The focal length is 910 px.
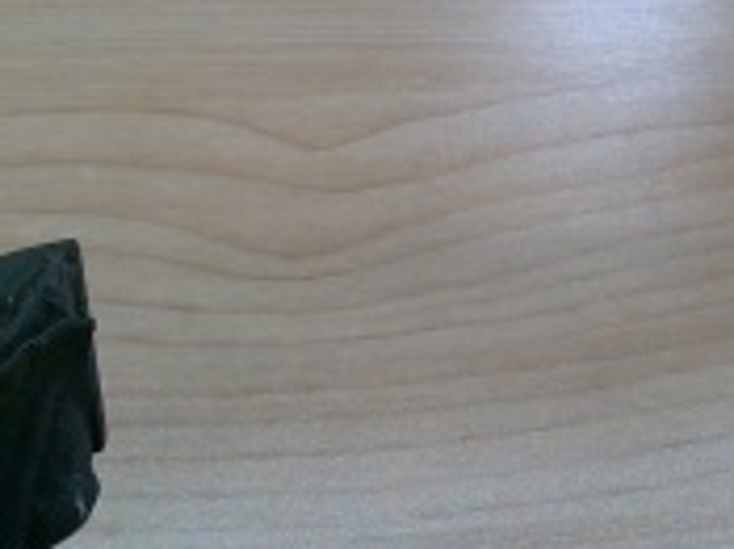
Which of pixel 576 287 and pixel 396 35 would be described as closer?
pixel 576 287

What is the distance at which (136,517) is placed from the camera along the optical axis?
0.415 feet

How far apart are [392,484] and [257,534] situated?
0.063ft

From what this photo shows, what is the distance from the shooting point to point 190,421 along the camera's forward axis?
135mm

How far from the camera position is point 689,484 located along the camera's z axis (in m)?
0.126

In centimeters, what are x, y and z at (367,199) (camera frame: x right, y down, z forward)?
(0.0, -1.4, 16.3)

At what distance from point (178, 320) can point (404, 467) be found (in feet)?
0.144

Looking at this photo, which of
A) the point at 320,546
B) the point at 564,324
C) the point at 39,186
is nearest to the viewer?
the point at 320,546

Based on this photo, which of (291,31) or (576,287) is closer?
(576,287)

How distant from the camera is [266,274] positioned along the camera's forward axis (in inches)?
6.00

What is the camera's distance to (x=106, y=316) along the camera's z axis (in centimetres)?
14.8

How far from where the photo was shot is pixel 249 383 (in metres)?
0.139

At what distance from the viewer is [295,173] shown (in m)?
0.167

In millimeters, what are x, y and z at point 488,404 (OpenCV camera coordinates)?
(18, 19, 136)

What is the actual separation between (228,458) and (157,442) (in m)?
0.011

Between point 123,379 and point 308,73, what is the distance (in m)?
0.076

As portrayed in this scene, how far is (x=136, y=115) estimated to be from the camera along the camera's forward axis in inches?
7.00

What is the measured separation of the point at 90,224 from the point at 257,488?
0.059m

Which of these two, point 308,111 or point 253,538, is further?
point 308,111

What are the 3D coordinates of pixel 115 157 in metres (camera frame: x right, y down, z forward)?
(-0.045, -0.022, 0.171)

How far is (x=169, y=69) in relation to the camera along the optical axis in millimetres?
187

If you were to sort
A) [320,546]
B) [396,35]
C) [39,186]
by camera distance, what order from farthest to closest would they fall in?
[396,35] > [39,186] > [320,546]

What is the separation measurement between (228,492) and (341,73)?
92 millimetres
